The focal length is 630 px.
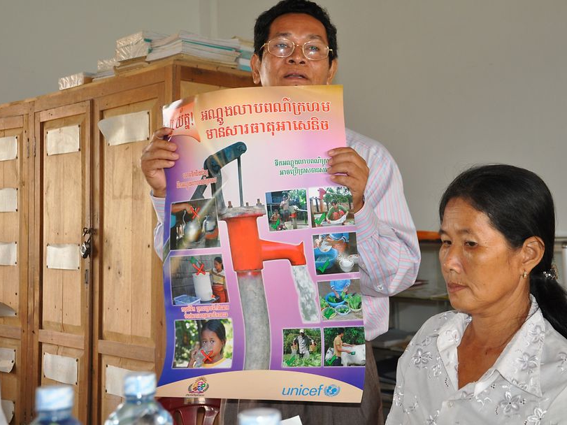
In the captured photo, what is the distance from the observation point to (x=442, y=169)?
12.8 ft

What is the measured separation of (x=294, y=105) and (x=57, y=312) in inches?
109

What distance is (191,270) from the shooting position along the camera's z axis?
1513 millimetres

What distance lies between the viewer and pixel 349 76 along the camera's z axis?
4538 mm

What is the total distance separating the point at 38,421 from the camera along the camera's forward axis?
2.36 ft

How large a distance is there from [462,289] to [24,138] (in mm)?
3431

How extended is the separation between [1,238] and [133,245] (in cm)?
155

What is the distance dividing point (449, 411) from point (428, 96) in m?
2.92

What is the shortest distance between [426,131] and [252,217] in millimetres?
2760

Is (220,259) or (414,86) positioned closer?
(220,259)

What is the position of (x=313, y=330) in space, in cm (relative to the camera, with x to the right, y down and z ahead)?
(7, 27, 145)

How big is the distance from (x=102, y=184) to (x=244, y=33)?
90.7 inches

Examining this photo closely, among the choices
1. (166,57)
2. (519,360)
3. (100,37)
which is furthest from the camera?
(100,37)

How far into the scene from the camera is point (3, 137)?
4316 millimetres

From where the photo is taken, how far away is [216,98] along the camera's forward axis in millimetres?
1557

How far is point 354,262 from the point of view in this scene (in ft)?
4.83

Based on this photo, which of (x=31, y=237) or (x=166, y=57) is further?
(x=31, y=237)

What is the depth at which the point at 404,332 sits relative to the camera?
12.8ft

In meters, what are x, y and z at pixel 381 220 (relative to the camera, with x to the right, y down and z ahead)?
(0.28, 0.02, 1.76)

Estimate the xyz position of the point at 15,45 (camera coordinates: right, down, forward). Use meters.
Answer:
(-2.03, -1.27, 4.83)

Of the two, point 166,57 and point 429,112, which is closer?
point 166,57

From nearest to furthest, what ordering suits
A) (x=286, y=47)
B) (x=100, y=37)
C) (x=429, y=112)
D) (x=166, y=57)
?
1. (x=286, y=47)
2. (x=166, y=57)
3. (x=429, y=112)
4. (x=100, y=37)

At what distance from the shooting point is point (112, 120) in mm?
3374
